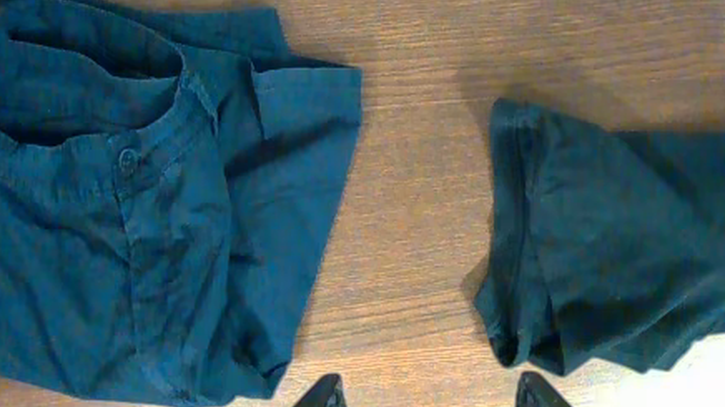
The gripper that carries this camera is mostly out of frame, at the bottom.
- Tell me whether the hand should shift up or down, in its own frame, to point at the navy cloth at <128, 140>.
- Move the gripper down.
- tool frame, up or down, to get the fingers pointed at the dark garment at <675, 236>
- Go down.
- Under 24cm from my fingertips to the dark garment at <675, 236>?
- No.
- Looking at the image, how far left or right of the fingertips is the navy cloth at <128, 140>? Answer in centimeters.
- That's 19cm left.
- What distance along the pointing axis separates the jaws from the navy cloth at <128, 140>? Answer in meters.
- Around 0.24m to go.
